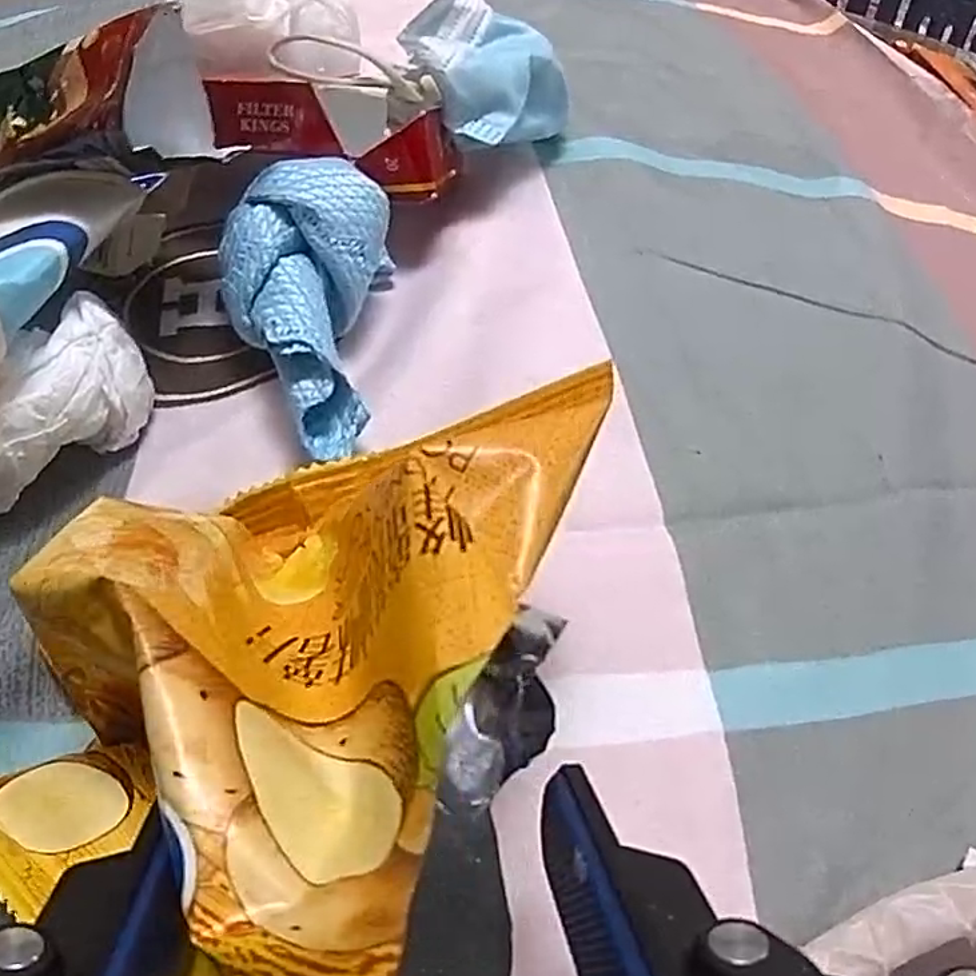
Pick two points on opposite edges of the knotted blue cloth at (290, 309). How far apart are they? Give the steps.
True size ~ 3.6 cm
Edges: (224, 309), (365, 309)
Apparent size = 365 - 224 = 141 px
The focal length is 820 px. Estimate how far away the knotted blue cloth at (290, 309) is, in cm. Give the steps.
Distance from the camera = focal length * true size / apparent size = 820 * 3.6 / 141 = 20.9 cm
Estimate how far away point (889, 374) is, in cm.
22.1
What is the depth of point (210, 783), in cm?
10.3
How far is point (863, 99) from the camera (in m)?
0.328
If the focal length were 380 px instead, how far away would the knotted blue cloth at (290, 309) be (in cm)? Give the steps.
Distance from the camera = focal length * true size / apparent size = 380 * 3.6 / 141 = 9.7 cm
